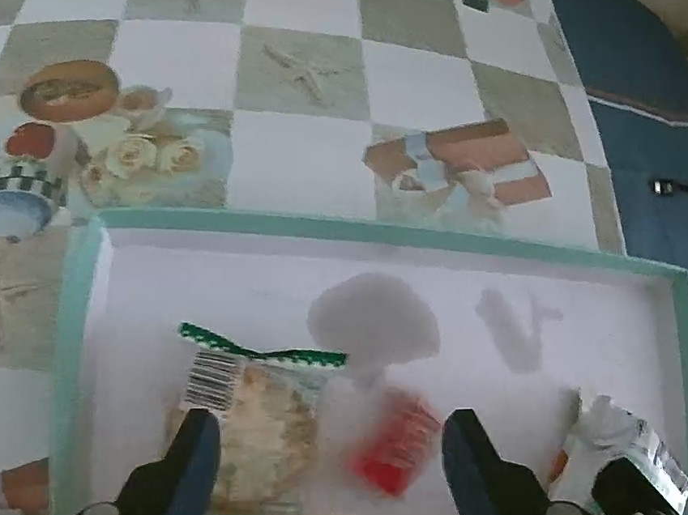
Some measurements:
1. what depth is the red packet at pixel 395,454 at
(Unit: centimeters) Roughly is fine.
Roughly 19 cm.
